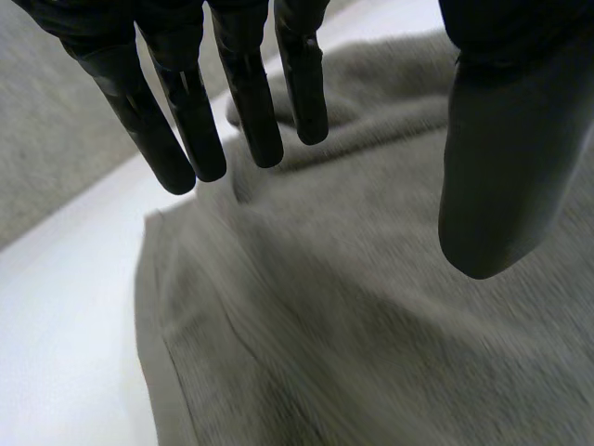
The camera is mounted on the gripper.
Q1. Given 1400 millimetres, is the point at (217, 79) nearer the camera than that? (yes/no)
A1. Yes.

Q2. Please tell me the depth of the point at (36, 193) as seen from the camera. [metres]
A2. Around 0.606 metres.

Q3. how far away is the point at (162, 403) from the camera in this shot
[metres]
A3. Around 0.204 metres.

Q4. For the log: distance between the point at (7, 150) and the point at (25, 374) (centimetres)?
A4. Around 43.8 centimetres.

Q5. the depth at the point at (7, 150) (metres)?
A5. Around 0.568 metres.

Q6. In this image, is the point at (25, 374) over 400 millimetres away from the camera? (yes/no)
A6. No.

